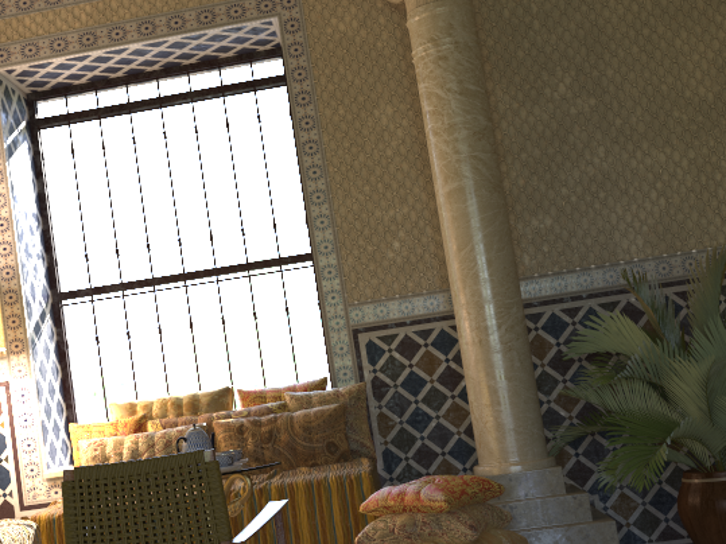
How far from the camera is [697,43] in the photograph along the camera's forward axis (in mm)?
11103

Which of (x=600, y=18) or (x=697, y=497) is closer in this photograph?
(x=697, y=497)

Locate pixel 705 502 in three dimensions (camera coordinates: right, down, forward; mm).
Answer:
(2540, 1731, 9220)

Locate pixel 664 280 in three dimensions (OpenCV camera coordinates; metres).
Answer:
(2.65, 0.08, 10.91)

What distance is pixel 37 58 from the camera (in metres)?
11.4

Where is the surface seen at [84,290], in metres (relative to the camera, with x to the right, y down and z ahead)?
(-2.87, 0.19, 12.08)

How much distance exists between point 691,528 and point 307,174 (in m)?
4.51

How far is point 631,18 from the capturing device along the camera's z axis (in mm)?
11157

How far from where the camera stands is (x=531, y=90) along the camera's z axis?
438 inches

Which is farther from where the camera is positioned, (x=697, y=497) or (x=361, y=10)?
(x=361, y=10)

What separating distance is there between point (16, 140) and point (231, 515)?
225 inches

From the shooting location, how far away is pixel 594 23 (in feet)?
36.6

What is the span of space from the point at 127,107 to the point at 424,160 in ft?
10.8

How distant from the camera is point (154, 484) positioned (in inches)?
178

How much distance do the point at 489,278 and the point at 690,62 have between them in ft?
9.46

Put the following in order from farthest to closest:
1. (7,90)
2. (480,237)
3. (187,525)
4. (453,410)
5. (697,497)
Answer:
(7,90) > (453,410) > (480,237) > (697,497) > (187,525)

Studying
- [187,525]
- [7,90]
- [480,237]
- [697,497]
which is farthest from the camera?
[7,90]

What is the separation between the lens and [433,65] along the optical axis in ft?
33.7

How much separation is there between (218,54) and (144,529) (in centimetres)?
828

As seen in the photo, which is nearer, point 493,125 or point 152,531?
point 152,531

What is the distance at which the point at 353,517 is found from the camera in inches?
374

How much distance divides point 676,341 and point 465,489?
2.36 m

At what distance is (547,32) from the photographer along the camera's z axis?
11.2 metres
